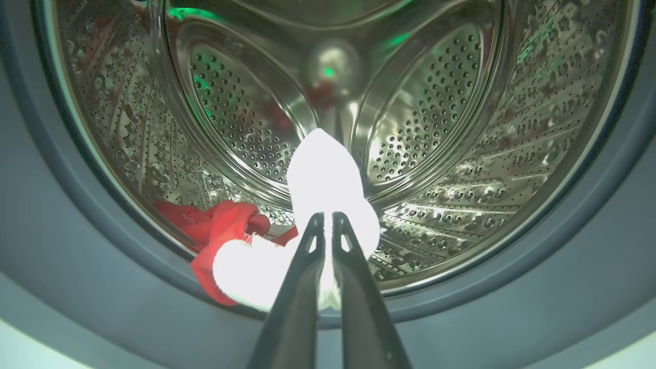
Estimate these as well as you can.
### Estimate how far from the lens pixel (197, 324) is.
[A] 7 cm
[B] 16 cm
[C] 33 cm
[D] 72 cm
B

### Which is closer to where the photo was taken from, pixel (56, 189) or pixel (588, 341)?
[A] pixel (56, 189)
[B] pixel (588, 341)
B

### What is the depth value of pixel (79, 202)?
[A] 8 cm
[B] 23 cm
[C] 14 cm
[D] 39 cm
C

